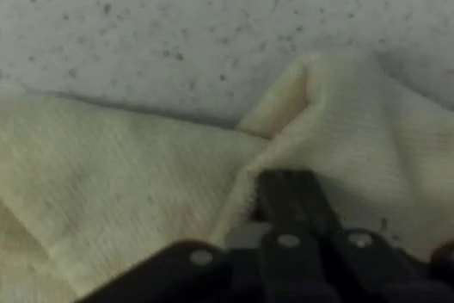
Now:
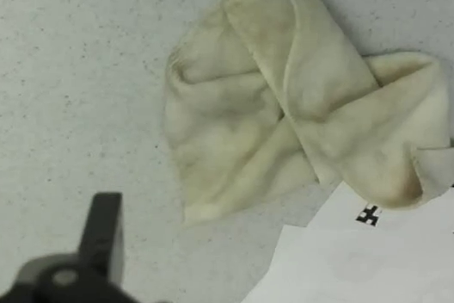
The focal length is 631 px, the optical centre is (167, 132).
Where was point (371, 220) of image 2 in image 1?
out of view
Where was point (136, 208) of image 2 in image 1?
out of view
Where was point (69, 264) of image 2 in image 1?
on the gripper
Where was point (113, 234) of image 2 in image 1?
on the gripper
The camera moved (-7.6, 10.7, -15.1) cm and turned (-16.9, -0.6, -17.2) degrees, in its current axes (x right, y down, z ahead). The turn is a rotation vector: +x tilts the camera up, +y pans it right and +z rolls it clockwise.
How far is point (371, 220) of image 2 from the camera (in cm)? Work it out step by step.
In image 1: out of view, so can't triangulate
Depth ≈ 49.8 cm
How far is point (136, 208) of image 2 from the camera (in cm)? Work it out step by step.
In image 1: out of view, so can't triangulate
Depth ≈ 47.5 cm
